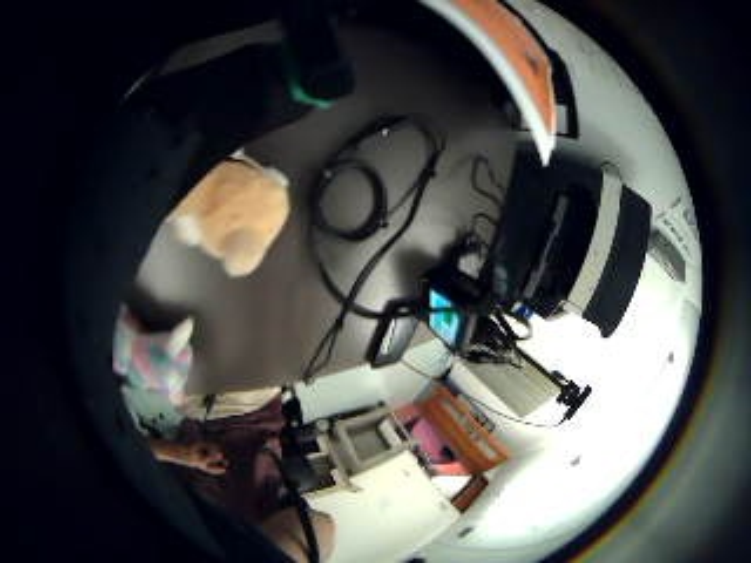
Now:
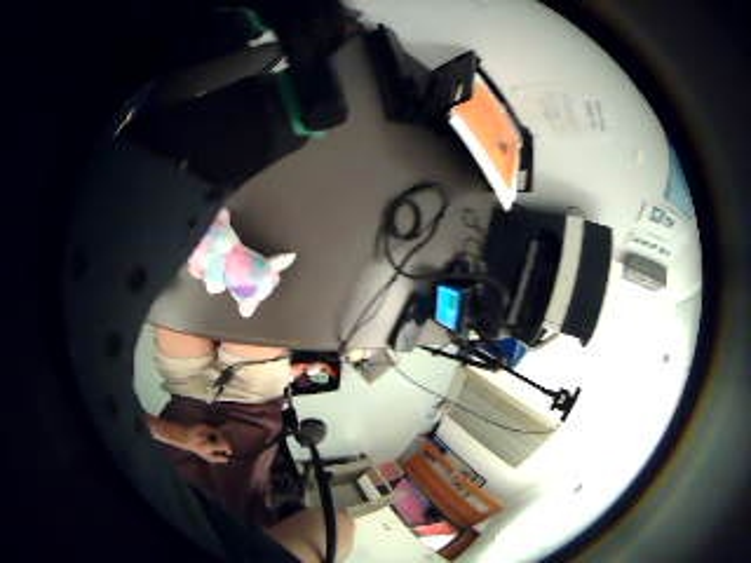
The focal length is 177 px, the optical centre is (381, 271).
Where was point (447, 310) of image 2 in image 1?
[443, 324]
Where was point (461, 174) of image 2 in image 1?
[465, 101]
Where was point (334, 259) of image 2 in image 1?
[247, 306]
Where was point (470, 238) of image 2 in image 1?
[484, 204]
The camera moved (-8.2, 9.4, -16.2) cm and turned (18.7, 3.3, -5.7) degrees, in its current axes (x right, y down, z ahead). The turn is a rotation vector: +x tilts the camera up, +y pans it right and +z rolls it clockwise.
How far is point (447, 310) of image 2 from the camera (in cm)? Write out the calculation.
In image 1: (443, 324)
Lens distortion: small
With the camera's turn undone = (443, 324) rotated by (-18.7, -3.3, 5.7) degrees = (432, 402)
Shift in y = 402 - 310 = 92 px
Pixels from centre = 402 - 271 = 131 px
Depth = (focal length * move down - pixels from centre * move ahead) / shift = (177 * 9.4 - 131 * (-16.2)) / 92 = (1663.8 - (-2122.2)) / 92 = 3786 / 92 = 41.2 cm
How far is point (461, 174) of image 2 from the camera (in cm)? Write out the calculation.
In image 1: (465, 101)
Lens distortion: too large to triangulate
Estimated depth ≈ 40.6 cm
